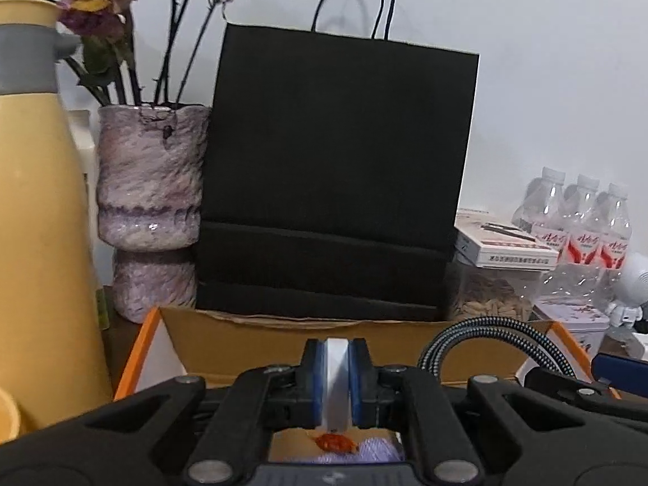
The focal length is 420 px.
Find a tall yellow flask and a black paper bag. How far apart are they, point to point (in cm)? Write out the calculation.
Tall yellow flask: at (2, 203), depth ≈ 18.3 cm
Black paper bag: at (335, 140), depth ≈ 38.6 cm
Gap in the image plane ≈ 20.7 cm
Depth gap = 38.6 − 18.3 = 20.3 cm
Distance = √(gap in the image plane² + depth gap²) = √(20.7² + 20.3²) = 29.0 cm
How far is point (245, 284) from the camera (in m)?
0.423
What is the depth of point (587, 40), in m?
0.453
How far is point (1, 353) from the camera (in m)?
0.197
